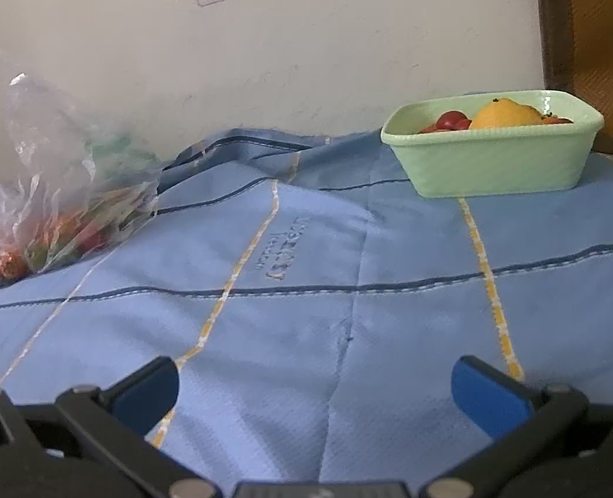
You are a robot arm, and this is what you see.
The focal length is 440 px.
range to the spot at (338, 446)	15.5 centimetres
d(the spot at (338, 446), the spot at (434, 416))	3.9 centimetres
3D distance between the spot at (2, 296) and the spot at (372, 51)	46.9 centimetres
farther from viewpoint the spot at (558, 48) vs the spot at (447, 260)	the spot at (558, 48)
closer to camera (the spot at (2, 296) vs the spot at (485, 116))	the spot at (485, 116)
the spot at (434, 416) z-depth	15.5 centimetres
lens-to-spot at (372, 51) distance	43.2 centimetres
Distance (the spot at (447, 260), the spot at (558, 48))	32.9 centimetres
